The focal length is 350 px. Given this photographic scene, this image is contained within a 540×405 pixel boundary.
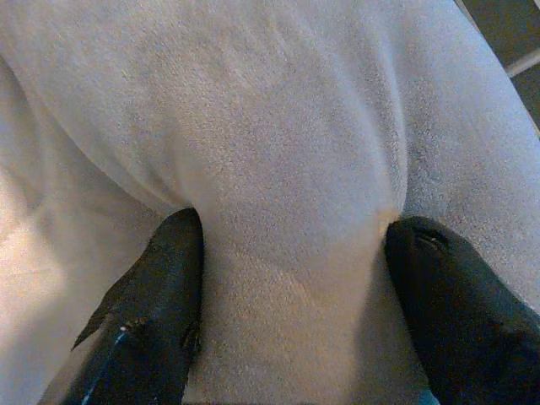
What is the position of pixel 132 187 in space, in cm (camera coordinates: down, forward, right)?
(-0.5, 9.5, -3.9)

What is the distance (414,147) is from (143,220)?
0.088m

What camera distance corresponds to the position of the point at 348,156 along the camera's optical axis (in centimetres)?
8.5

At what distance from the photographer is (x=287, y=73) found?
8.4cm

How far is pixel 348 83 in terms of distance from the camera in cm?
9.0

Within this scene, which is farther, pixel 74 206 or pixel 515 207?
pixel 74 206

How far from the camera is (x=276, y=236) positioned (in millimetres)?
79

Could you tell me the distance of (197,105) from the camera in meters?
0.081

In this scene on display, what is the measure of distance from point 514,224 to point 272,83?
0.076 meters

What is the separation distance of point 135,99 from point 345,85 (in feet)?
0.174

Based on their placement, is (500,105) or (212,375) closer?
(212,375)

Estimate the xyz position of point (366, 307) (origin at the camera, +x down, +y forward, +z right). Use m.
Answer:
(0.024, 0.082, 0.022)

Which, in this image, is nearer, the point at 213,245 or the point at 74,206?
the point at 213,245

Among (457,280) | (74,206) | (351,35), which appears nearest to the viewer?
(457,280)

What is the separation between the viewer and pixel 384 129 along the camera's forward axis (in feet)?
0.303

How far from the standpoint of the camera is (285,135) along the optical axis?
0.267 ft

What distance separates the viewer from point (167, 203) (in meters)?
0.092

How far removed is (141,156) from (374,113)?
0.202 feet

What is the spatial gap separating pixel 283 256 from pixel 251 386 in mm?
29

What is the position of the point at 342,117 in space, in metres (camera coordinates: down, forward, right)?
(-0.022, 0.086, 0.017)

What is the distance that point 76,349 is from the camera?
0.183 ft

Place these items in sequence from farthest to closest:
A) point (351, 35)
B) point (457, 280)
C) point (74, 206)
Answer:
1. point (74, 206)
2. point (351, 35)
3. point (457, 280)

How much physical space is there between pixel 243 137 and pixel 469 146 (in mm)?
67
